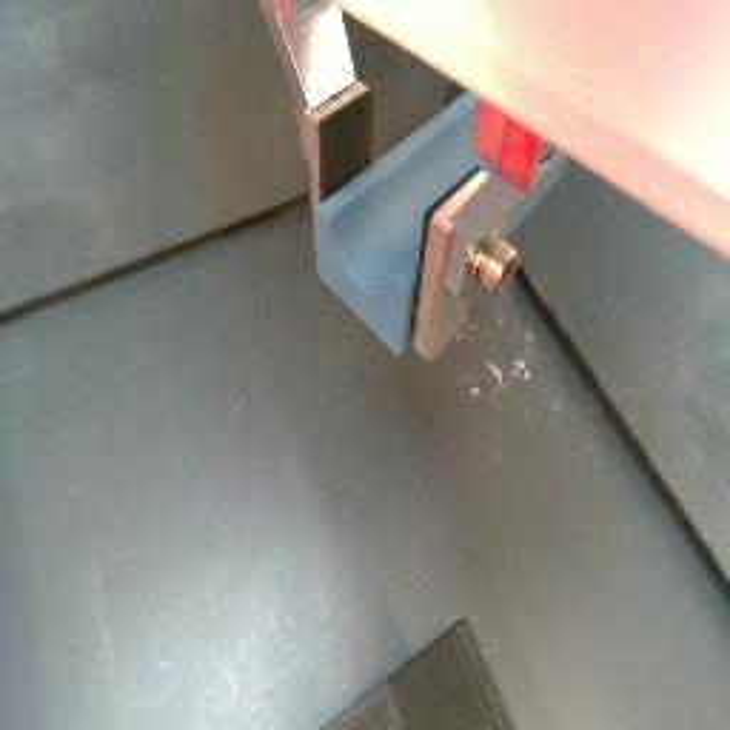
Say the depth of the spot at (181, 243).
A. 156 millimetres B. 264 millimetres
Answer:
B
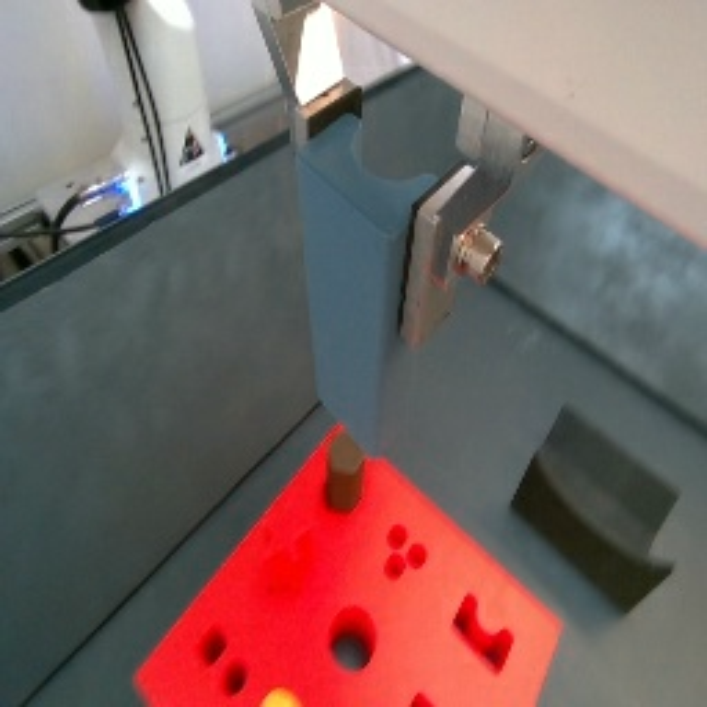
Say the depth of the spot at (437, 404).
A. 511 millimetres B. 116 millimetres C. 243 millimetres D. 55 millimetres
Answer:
A
